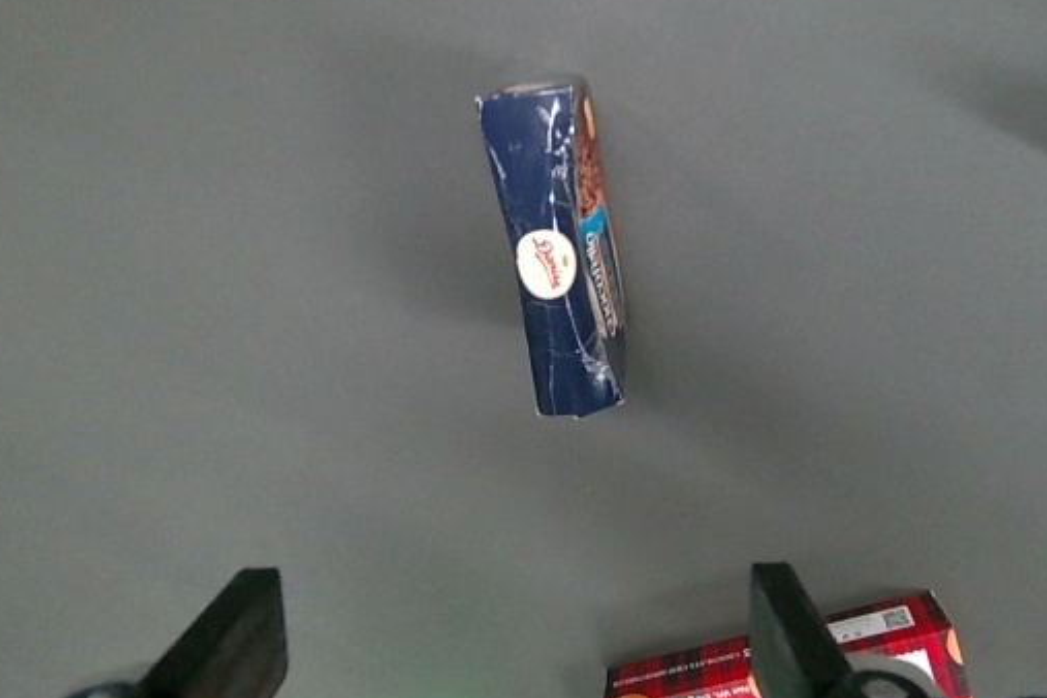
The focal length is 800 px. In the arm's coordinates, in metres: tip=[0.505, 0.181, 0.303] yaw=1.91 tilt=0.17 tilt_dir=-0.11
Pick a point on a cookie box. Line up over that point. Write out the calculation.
Cookie box: at (560, 246)
Spot straight below the gripper: (571, 293)
Offset right in the image ≈ -0.004 m
Offset up in the image ≈ 0.021 m
Image right, in the arm's axes = (cos(yaw), sin(yaw)) = (cos(1.91), sin(1.91)) = (-0.333, 0.943)
Image up, in the arm's axes = (-sin(yaw), cos(yaw)) = (-0.943, -0.333)
Move = offset right × image right + offset up × image up = -0.004 × (-0.333, 0.943) + 0.021 × (-0.943, -0.333) = (-0.018, -0.011) m
New position = tip + move = (0.505, 0.181) + (-0.018, -0.011) = (0.487, 0.170) m
Distance to move = √((-0.018)² + (-0.011)²) = 0.021 m
Lined up before the move (within 0.02 m)? 0.021 ≥ 0.02, so no
